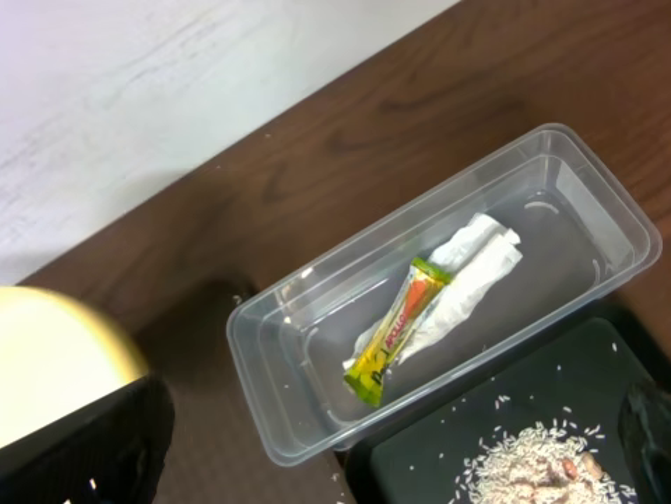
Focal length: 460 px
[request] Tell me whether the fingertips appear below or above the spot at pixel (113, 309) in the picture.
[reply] Below.
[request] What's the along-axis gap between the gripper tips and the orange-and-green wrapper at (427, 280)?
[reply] 30.1 centimeters.
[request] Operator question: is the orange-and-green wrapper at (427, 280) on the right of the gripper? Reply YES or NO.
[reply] YES.
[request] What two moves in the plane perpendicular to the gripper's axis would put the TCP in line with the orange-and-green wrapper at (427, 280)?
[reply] Right: 3.2 centimeters and down: 13.1 centimeters.
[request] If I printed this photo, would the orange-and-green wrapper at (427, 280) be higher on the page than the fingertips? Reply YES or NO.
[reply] YES.
